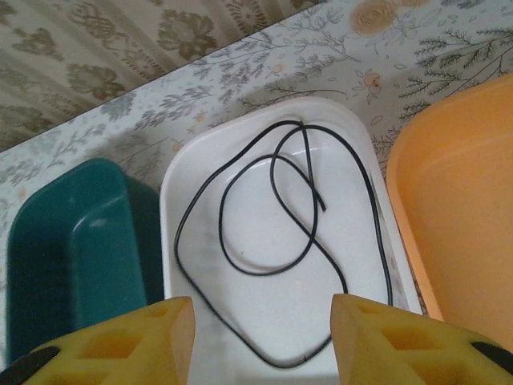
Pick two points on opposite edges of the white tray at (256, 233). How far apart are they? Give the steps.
Physical size ~ 16.2 cm
Edges: (163, 286), (393, 218)
Apparent size = sqrt((393 - 163)**2 + (286 - 218)**2) = 240 px
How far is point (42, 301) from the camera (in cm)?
31.7
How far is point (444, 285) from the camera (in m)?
0.210
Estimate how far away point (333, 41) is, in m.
0.295
